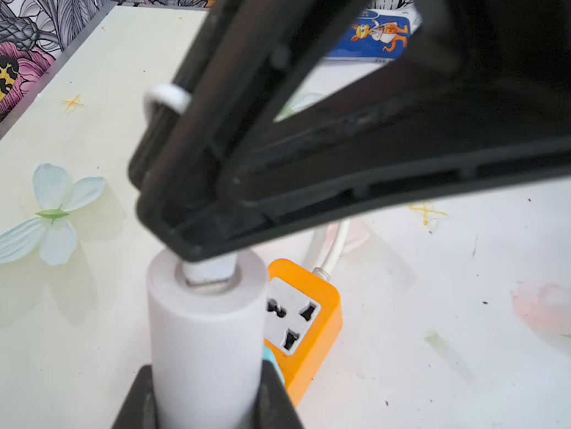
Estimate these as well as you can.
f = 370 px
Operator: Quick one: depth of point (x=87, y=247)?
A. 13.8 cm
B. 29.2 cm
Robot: B
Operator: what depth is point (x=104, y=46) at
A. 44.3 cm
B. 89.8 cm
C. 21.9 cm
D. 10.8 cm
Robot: A
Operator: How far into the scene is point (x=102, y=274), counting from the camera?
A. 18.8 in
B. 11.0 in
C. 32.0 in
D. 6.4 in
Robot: B
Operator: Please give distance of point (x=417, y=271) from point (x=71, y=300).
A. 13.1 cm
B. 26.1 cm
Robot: B
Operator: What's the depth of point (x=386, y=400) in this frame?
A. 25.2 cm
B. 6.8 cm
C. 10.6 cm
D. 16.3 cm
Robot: A
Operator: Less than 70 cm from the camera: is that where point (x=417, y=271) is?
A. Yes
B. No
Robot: A
